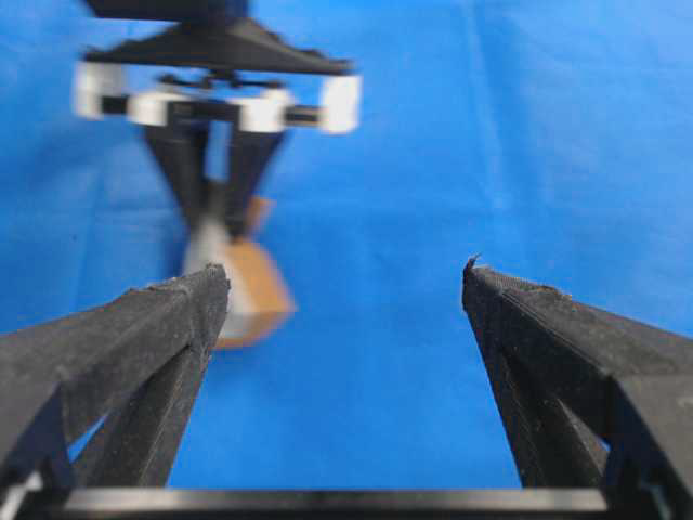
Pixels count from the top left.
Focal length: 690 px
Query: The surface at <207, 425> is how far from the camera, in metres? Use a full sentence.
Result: The range from the camera to the surface at <207, 425> is 0.378 m.
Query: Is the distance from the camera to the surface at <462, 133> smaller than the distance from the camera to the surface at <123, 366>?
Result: no
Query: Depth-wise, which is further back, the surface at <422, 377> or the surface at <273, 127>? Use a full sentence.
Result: Checking the surface at <422, 377> against the surface at <273, 127>, the farther from the camera turns out to be the surface at <422, 377>.
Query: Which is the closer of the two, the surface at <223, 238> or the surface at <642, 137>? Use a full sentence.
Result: Of the surface at <642, 137> and the surface at <223, 238>, the one nearer the lens is the surface at <223, 238>.
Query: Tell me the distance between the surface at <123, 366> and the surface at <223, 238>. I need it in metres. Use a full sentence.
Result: The estimated distance from the surface at <223, 238> to the surface at <123, 366> is 0.237 m.
